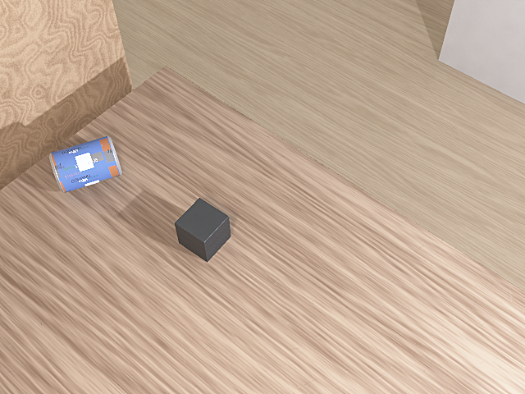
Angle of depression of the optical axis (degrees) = 54
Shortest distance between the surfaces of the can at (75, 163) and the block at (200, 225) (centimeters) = 16.5
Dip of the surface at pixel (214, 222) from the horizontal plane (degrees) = 0
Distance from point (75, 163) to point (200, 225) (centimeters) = 25.3
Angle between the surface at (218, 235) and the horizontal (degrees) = 90
